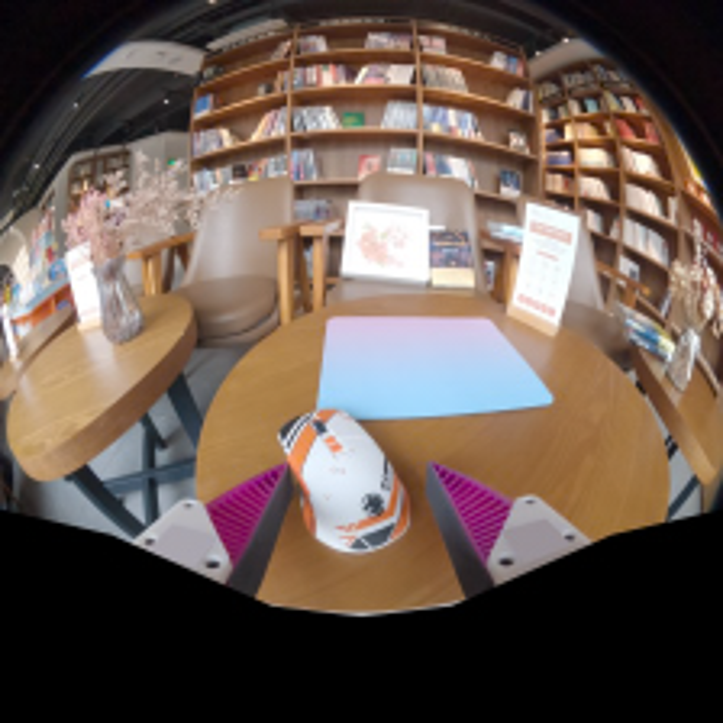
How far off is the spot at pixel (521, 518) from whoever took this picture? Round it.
approx. 3 inches
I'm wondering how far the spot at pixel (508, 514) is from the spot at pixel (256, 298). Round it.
approx. 32 inches
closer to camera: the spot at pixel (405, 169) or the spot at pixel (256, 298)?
the spot at pixel (256, 298)
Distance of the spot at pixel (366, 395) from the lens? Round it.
approx. 11 inches
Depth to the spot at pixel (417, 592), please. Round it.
approx. 5 inches
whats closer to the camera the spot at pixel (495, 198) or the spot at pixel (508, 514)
the spot at pixel (508, 514)
